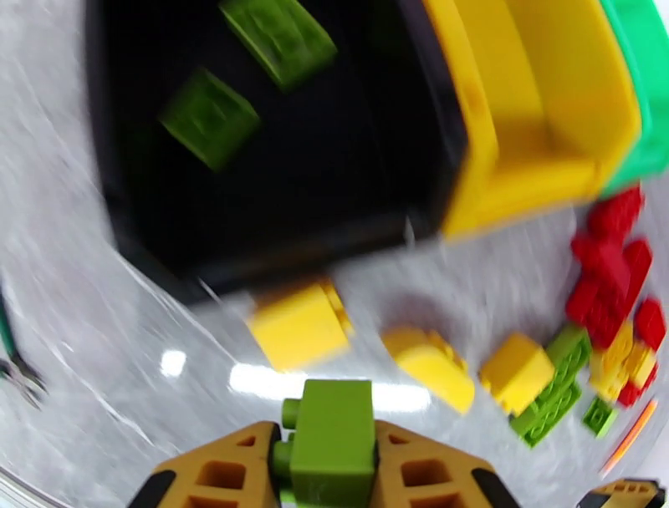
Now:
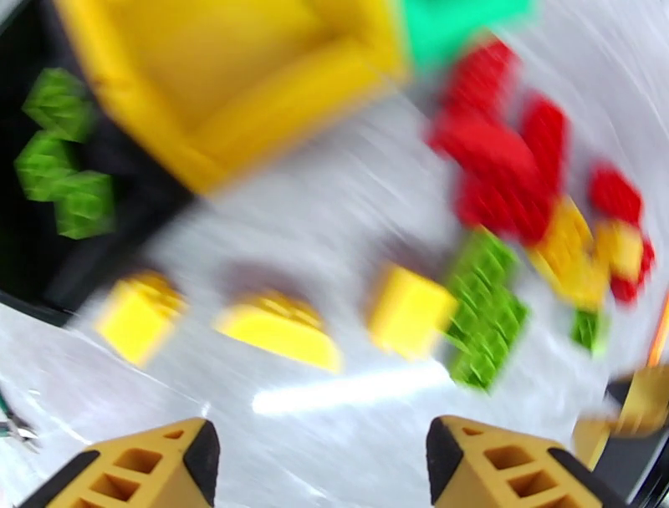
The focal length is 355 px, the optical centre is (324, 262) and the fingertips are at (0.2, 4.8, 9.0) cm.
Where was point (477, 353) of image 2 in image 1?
[541, 418]
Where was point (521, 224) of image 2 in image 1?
[600, 329]
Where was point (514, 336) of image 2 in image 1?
[564, 411]
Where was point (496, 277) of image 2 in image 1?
[573, 363]
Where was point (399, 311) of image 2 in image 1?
[523, 374]
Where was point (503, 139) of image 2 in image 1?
[620, 264]
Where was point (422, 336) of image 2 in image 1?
[526, 396]
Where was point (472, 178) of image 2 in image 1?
[592, 285]
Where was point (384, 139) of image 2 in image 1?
[549, 236]
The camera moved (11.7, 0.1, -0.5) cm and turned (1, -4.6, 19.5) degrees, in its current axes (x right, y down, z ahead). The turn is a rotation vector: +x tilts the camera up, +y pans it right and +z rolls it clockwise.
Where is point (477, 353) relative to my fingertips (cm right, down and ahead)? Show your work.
In image 1: (541, 418)
Lens distortion: too large to triangulate
Depth by eye ≈ 19.6 cm
Right of the camera ≈ 9.4 cm
Down from the camera ≈ 5.6 cm
From the fingertips = (right, down, depth) - fingertips = (9.4, 5.6, 19.6) - (0.2, 4.8, 9.0) = (9.2, 0.8, 10.6) cm
Between the fingers? no
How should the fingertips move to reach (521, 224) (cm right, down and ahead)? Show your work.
In image 1: (600, 329)
Lens distortion: too large to triangulate
Depth by eye ≈ 18.5 cm
Right of the camera ≈ 11.8 cm
Down from the camera ≈ -2.3 cm
From the fingertips = (right, down, depth) - fingertips = (11.8, -2.3, 18.5) - (0.2, 4.8, 9.0) = (11.6, -7.1, 9.5) cm
Between the fingers? no
